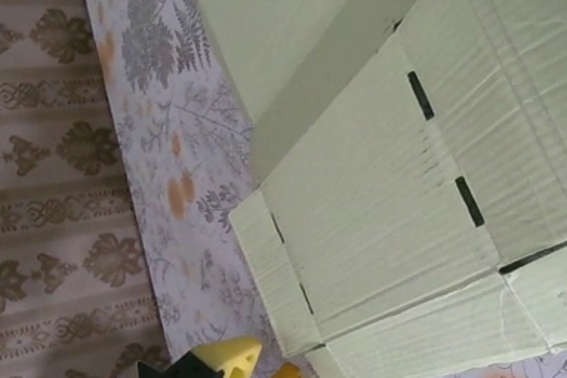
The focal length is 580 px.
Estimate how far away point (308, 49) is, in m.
0.306
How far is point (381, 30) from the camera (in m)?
0.259
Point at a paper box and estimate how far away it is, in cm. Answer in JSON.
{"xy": [415, 243], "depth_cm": 24.9}
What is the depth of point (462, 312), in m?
0.241
